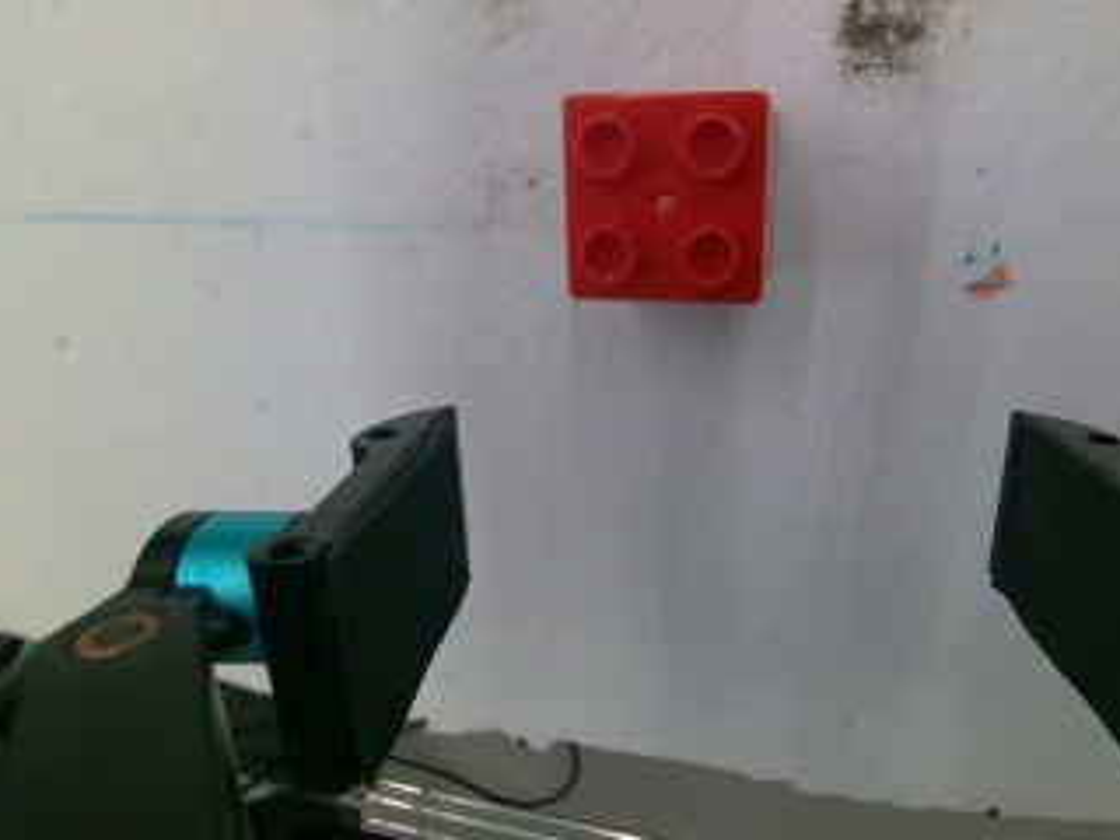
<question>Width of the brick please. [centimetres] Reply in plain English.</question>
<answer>Around 3.1 centimetres across.</answer>
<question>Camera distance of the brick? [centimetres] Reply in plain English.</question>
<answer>Depth: 11.8 centimetres.</answer>
